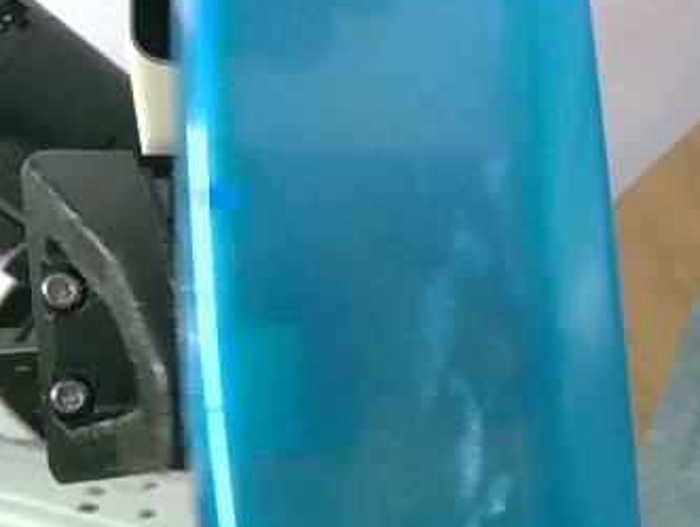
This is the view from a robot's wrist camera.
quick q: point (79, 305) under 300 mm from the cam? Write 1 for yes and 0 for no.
1
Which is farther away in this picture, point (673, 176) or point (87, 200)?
Point (673, 176)
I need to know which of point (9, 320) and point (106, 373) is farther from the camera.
Point (9, 320)
